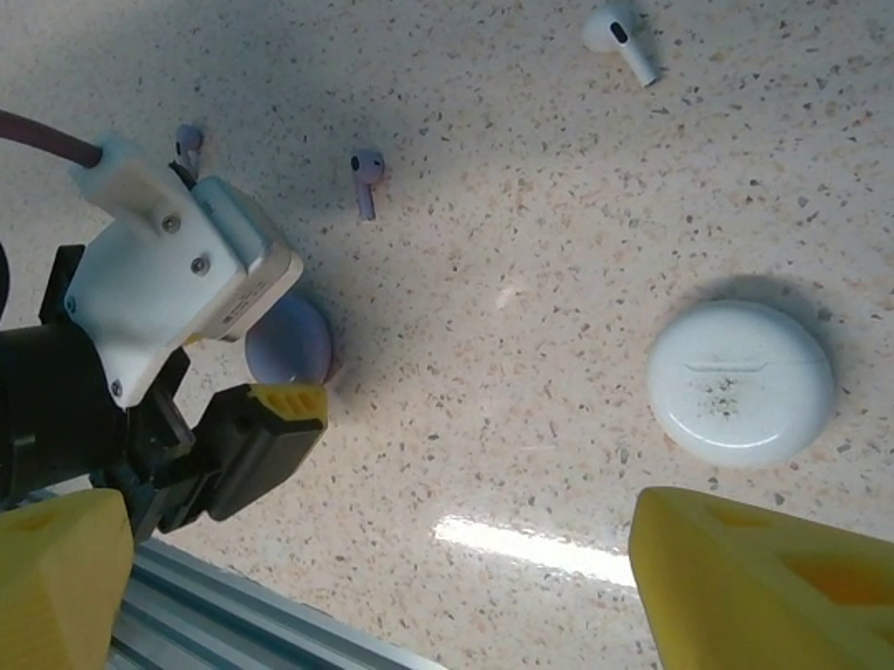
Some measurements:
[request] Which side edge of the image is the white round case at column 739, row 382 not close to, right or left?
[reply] Left
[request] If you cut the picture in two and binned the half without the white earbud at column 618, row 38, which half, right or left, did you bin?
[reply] Left
